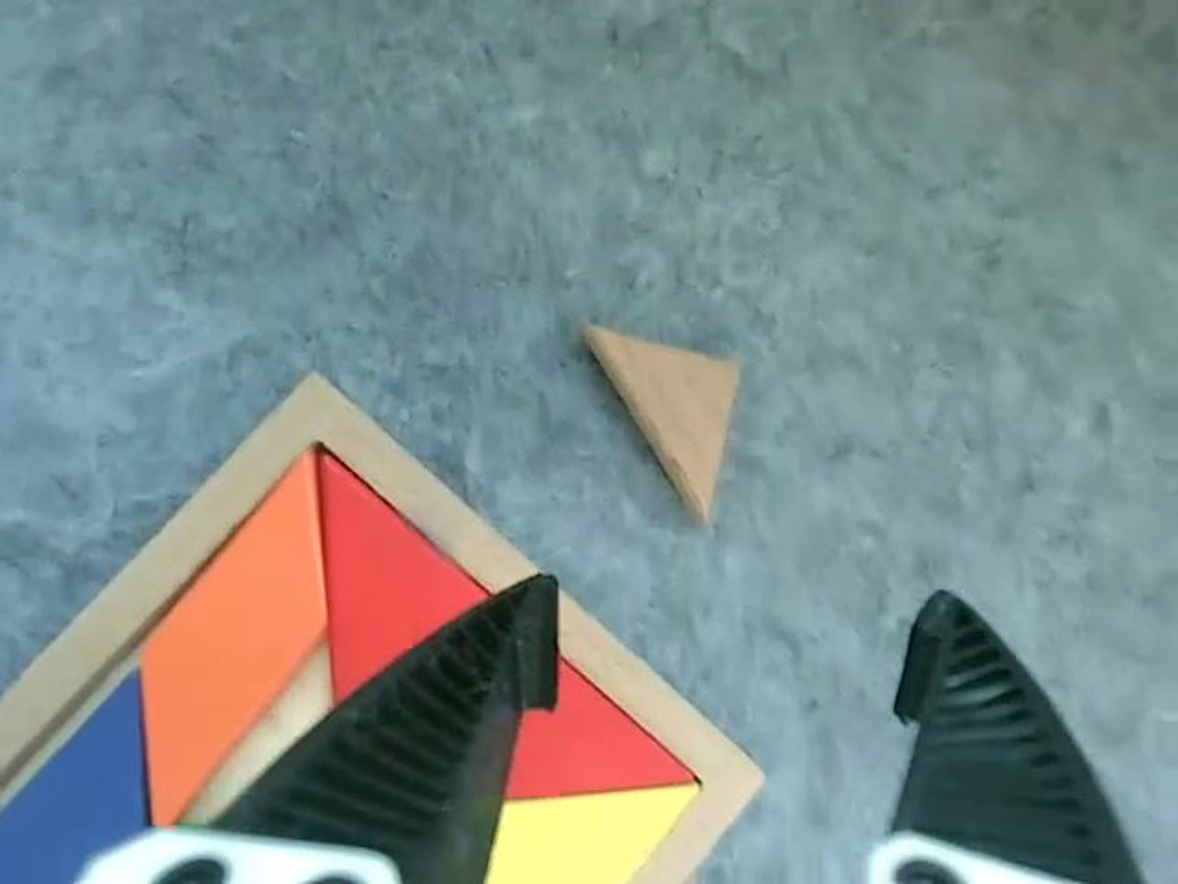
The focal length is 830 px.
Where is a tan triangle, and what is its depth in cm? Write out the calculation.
Position in the image: (676, 391)
Edges: (640, 426), (737, 367)
Size in the image = √((737 - 640)² + (426 - 367)²) = 114 px
Real size ≈ 2.5 cm
Distance = focal length × real size / size in the image = 830 × 2.5 / 114 = 18.2 cm
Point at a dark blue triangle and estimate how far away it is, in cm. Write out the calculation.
Position in the image: (83, 802)
Edges: (52, 758), (130, 833)
Size in the image = √((130 - 52)² + (833 - 758)²) = 108 px
Real size ≈ 2.0 cm
Distance = focal length × real size / size in the image = 830 × 2.0 / 108 = 15.4 cm
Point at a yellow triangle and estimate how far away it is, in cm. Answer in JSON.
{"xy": [578, 838], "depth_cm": 16.1}
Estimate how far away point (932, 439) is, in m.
0.19
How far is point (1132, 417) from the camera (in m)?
0.19
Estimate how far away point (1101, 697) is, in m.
0.18
